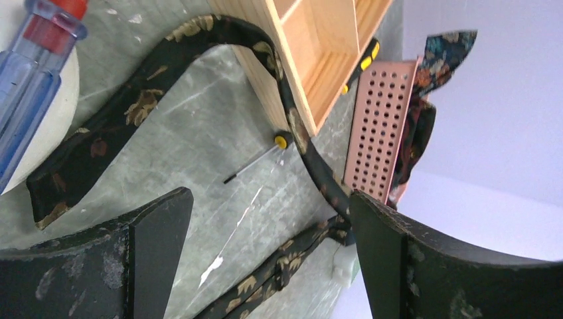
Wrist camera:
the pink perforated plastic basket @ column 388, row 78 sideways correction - 16.4 centimeters right
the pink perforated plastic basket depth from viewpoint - 42.7 centimeters
